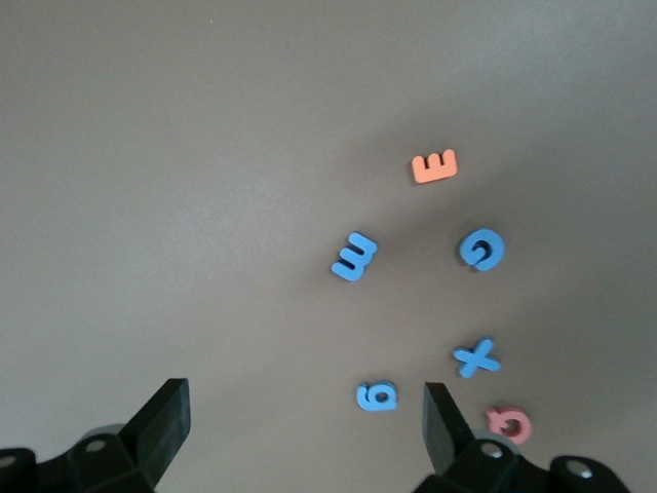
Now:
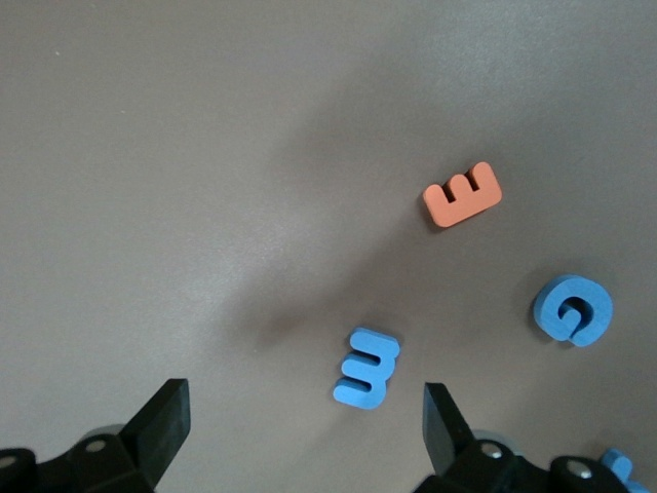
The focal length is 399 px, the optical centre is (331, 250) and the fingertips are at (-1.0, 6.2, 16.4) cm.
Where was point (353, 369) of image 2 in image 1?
[347, 255]
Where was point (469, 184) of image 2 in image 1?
[439, 160]
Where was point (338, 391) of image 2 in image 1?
[335, 266]
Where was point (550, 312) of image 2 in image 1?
[468, 247]
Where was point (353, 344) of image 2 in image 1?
[350, 240]
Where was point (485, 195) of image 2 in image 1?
[446, 169]
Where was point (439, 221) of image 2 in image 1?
[417, 178]
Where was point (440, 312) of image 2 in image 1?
[406, 234]
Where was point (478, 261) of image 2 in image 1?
[435, 208]
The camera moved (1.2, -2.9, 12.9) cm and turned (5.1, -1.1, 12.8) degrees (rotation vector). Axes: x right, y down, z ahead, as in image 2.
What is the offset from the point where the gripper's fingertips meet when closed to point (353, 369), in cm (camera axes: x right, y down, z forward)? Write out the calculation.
Same point in image 1: (347, 255)
Lens distortion: small
With the camera's turn undone = (347, 255) rotated by (-5.1, 1.1, -12.8) degrees = (359, 286)
Disparity in y = 286 - 369 = -83 px
Pixels from centre = 286 - 250 = 36 px
Depth = (focal length × move down - pixels from centre × move ahead) / disparity = (399 × (-2.9) - 36 × 12.9) / (-83) = (-1157.1 - 464.4) / (-83) = -1621.5 / (-83) = 19.5 cm
Right of the camera = (x - centre x) × depth / focal length = (353 - 331) × 19.5 / 399 = 1.1 cm
Down from the camera = (y - centre y) × depth / focal length = (369 - 250) × 19.5 / 399 = 5.8 cm
From the fingertips = (right, down, depth) - fingertips = (1.1, 5.8, 19.5) - (-1.0, 6.2, 16.4) = (2.1, -0.4, 3.1) cm
Would the fingertips close on that exact spot? no
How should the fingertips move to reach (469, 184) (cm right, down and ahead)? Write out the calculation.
Same point in image 1: (439, 160)
Lens distortion: small
With the camera's turn undone = (439, 160) rotated by (-5.1, 1.1, -12.8) degrees = (427, 174)
Disparity in x = 427 - 469 = -42 px
Pixels from centre = 427 - 331 = 96 px
Depth = (focal length × move right - pixels from centre × move ahead) / disparity = (399 × 1.2 - 96 × 12.9) / (-42) = (478.8 - 1238.4) / (-42) = -759.6 / (-42) = 18.1 cm
Right of the camera = (x - centre x) × depth / focal length = (469 - 331) × 18.1 / 399 = 6.3 cm
Down from the camera = (y - centre y) × depth / focal length = (184 - 250) × 18.1 / 399 = -3.0 cm
From the fingertips = (right, down, depth) - fingertips = (6.3, -3.0, 18.1) - (-1.0, 6.2, 16.4) = (7.3, -9.2, 1.7) cm
Would the fingertips close on that exact spot? no
